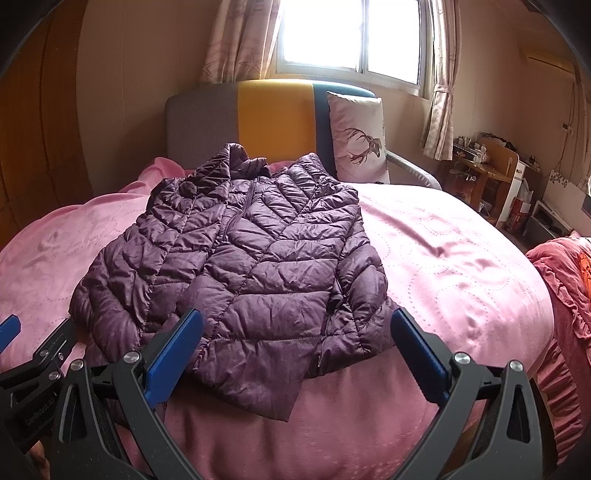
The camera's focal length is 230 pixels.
Does the camera see the spot at (x=212, y=166) at a greater distance than the spot at (x=170, y=386)?
Yes.
Give me the depth of the spot at (x=259, y=280). Give it in mm.
Roughly 222 millimetres.
the depth at the spot at (x=250, y=133)? Give it in mm.
Roughly 978 millimetres.
What's the camera's distance to the spot at (x=122, y=175)? Give it in mm.
Roughly 1133 millimetres.
which one is more distant the spot at (x=135, y=196) or the spot at (x=391, y=257)
The spot at (x=135, y=196).
Using depth, how far is the spot at (x=250, y=133) from the spot at (x=122, y=175)? Give it in mm.
Roughly 955 millimetres.
